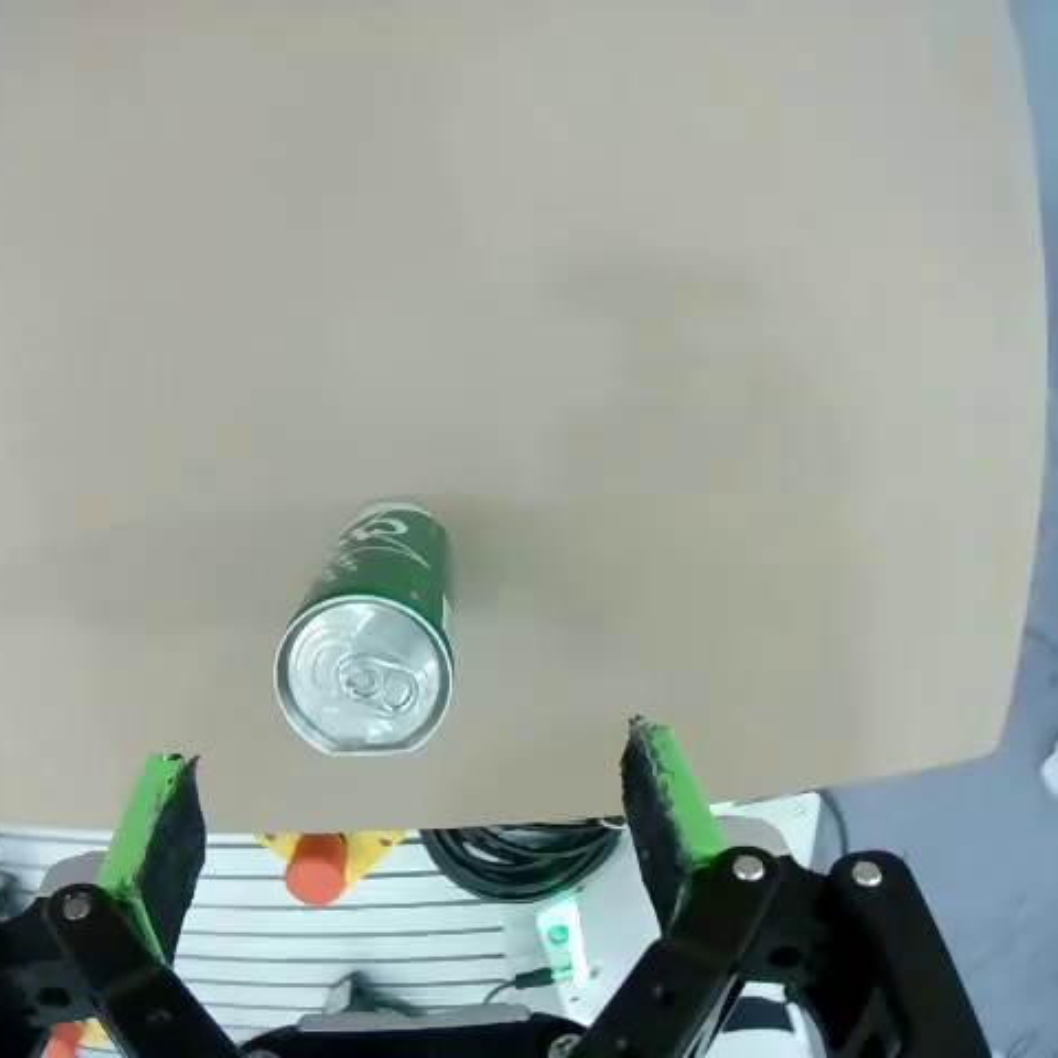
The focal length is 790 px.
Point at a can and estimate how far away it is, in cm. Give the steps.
Location: (366, 644)
Opposite edges: (289, 628), (448, 628)
Span in pixels = 448 − 289 = 159 px
Physical span ≈ 4.5 cm
Distance from the camera = focal length × physical span / span in pixels = 790 × 4.5 / 159 = 22.4 cm
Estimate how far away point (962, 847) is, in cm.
139.1
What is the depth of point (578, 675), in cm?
36.8
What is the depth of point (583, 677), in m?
0.369
